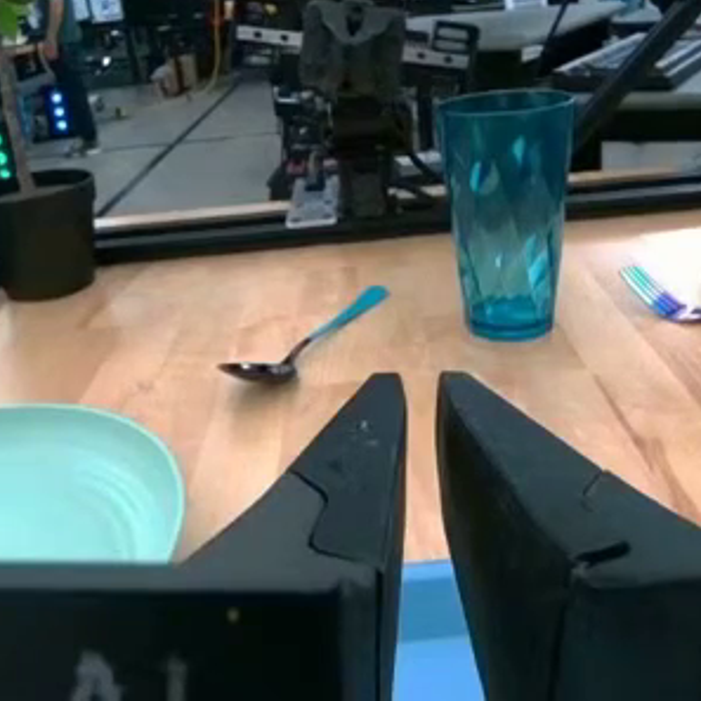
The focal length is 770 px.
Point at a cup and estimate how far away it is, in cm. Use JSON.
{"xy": [503, 126], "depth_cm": 46.2}
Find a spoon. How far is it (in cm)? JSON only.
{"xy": [256, 371], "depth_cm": 48.4}
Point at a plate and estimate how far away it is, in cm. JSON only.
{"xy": [24, 485], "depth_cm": 41.3}
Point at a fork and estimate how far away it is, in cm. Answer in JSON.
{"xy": [680, 312], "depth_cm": 53.1}
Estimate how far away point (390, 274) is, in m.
0.671
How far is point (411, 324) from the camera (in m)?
0.571
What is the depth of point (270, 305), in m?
0.629
